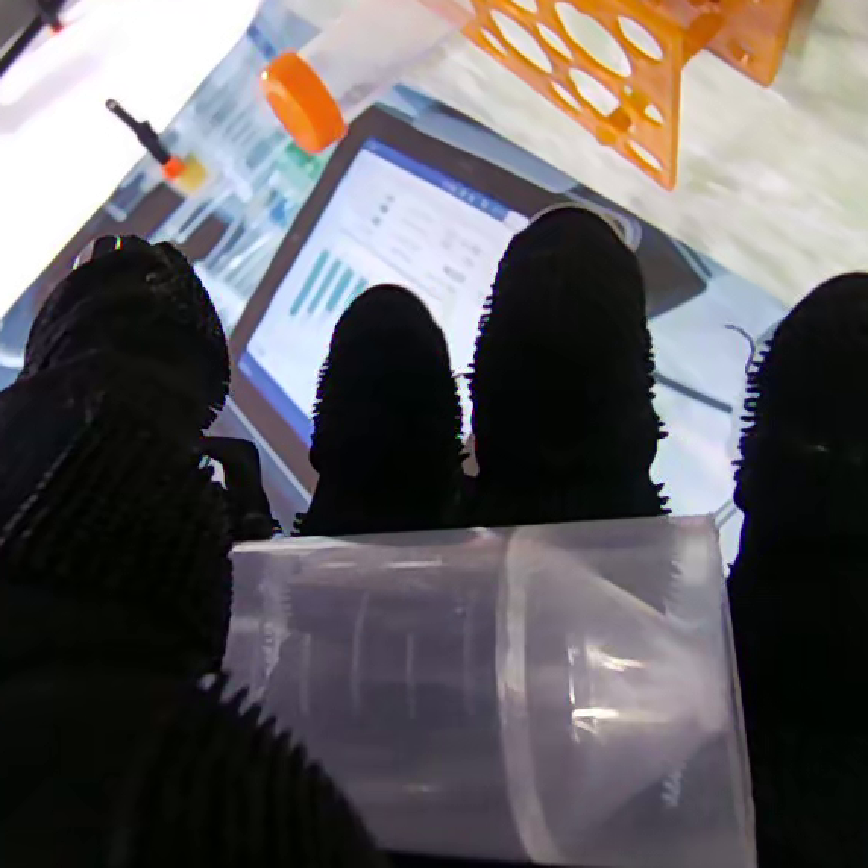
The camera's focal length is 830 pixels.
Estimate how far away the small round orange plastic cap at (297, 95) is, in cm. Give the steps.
Actual size ~ 3.3 cm
Edges: (273, 59), (330, 145)
Size in the image = sqrt((330 - 273)**2 + (145 - 59)**2) = 103 px
Depth = focal length * actual size / size in the image = 830 * 3.3 / 103 = 26.6 cm
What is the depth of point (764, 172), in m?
0.35
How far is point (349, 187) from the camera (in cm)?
90.8
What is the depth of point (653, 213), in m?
0.52
